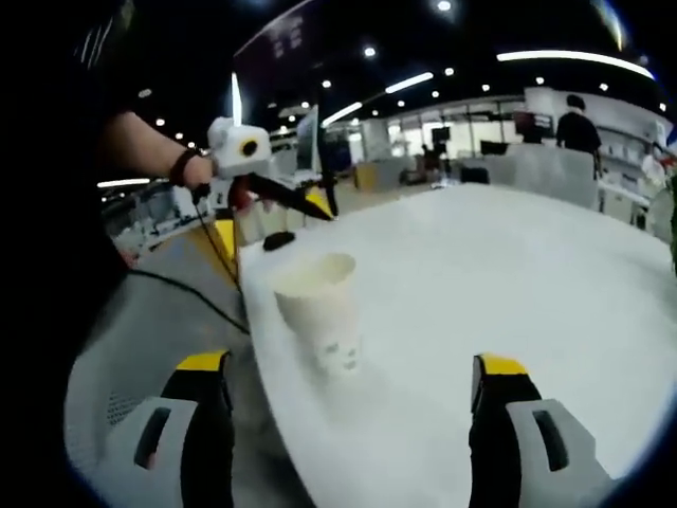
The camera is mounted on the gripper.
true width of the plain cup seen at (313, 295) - 2.3in
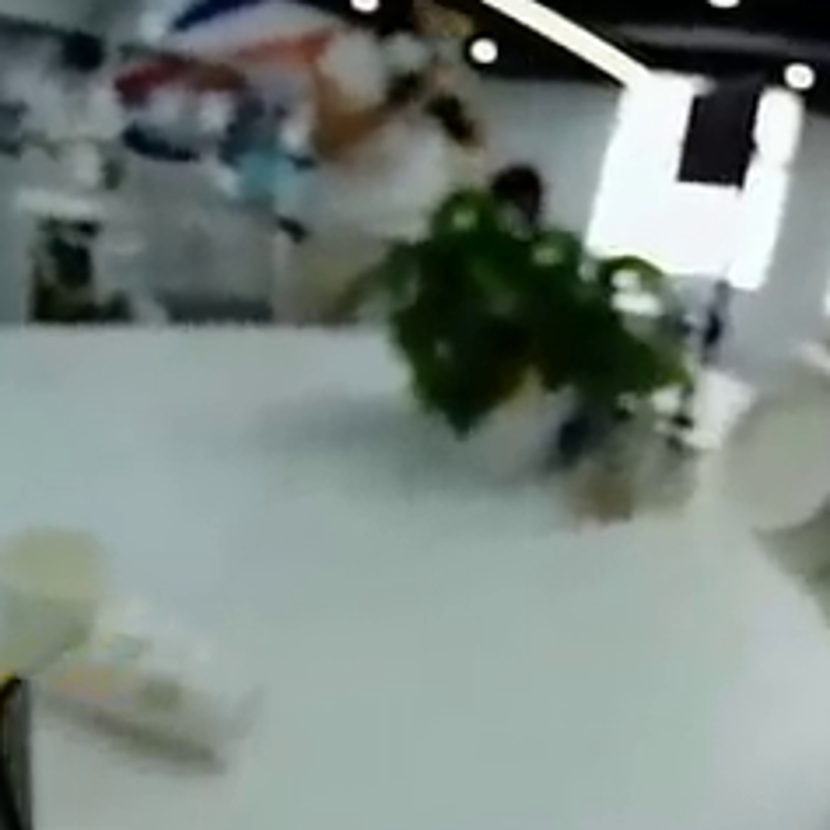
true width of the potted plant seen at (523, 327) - 9.1in
